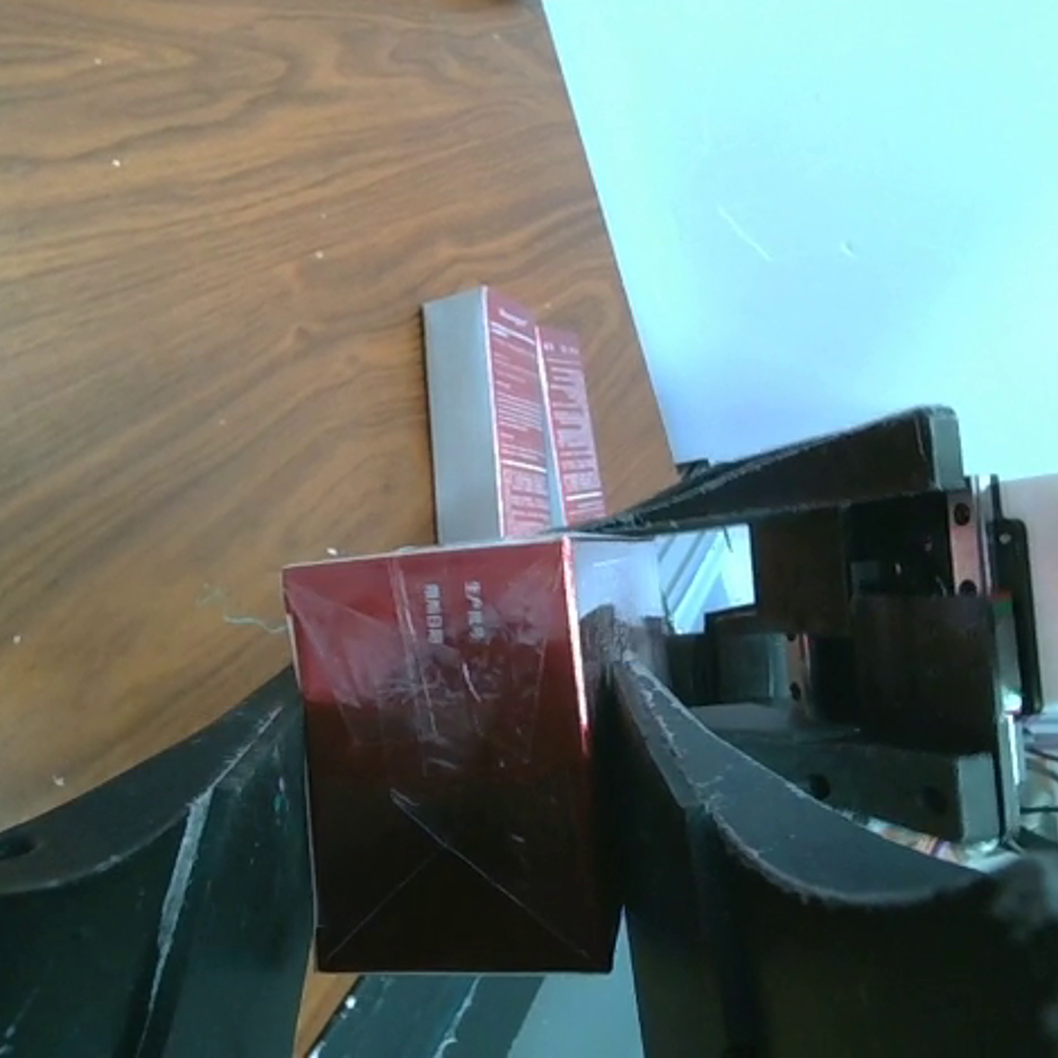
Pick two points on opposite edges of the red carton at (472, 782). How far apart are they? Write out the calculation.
Physical size ≈ 5.7 cm
Edges: (472, 547), (472, 971)
Size in pixels = 971 - 547 = 424 px
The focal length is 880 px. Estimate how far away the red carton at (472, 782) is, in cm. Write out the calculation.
Distance = focal length · physical size / size in pixels = 880 · 5.7 / 424 = 11.8 cm
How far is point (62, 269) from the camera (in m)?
0.298
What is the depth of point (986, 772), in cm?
20.6
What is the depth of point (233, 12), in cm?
38.4
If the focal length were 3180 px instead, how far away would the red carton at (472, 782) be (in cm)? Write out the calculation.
Distance = focal length · physical size / size in pixels = 3180 · 5.7 / 424 = 42.8 cm
